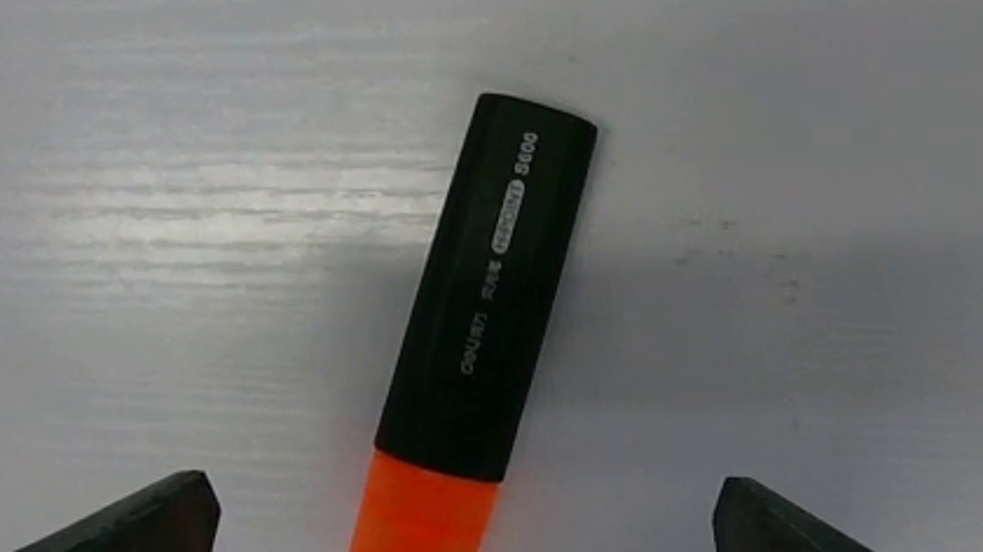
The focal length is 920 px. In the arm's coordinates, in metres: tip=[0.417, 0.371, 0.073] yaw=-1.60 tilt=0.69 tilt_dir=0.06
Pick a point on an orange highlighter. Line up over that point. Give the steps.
Orange highlighter: at (471, 337)
Going straight down, the gripper lands at: (480, 446)
Gap right in the picture ≈ -0.002 m
Gap up in the picture ≈ 0.022 m
Picture right, in the arm's axes = (cos(yaw), sin(yaw)) = (cos(-1.60), sin(-1.60)) = (-0.029, -1.000)
Picture up, in the arm's axes = (-sin(yaw), cos(yaw)) = (1.000, -0.029)
Move = gap right × picture right + gap up × picture up = -0.002 × (-0.029, -1.000) + 0.022 × (1.000, -0.029) = (0.022, 0.001) m
Goal = tip + move = (0.417, 0.371) + (0.022, 0.001) = (0.439, 0.372) m
Distance to move = √(0.022² + 0.001²) = 0.022 m
Lined up before the move (within 0.02 m)? 0.022 ≥ 0.02, so no
